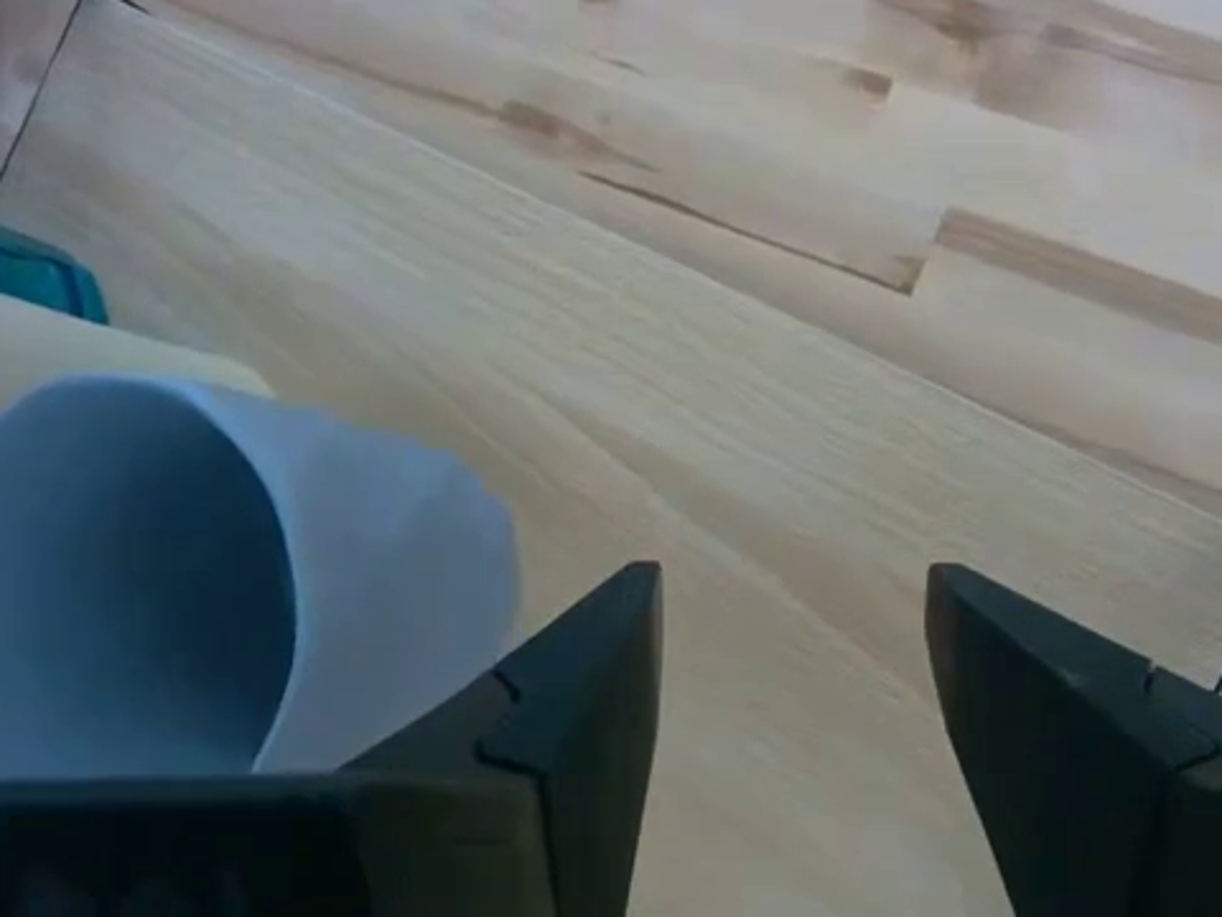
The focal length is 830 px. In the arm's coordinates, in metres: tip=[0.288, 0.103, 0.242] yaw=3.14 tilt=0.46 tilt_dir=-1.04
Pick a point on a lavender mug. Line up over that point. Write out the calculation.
Lavender mug: pixel (207, 599)
Going straight down, the gripper lands at: (880, 542)
Gap right in the picture ≈ -0.160 m
Gap up in the picture ≈ -0.014 m
Picture right, in the arm's axes = (cos(yaw), sin(yaw)) = (cos(3.14), sin(3.14)) = (-1.000, 0.002)
Picture up, in the arm's axes = (-sin(yaw), cos(yaw)) = (-0.002, -1.000)
Move = gap right · picture right + gap up · picture up = -0.160 · (-1.000, 0.002) + (-0.014) · (-0.002, -1.000) = (0.160, 0.014) m
New position = tip + move = (0.288, 0.103) + (0.160, 0.014) = (0.448, 0.117) m
Distance to move = √(0.160² + 0.014²) = 0.161 m
Lined up before the move (within 0.02 m)? 0.161 ≥ 0.02, so no
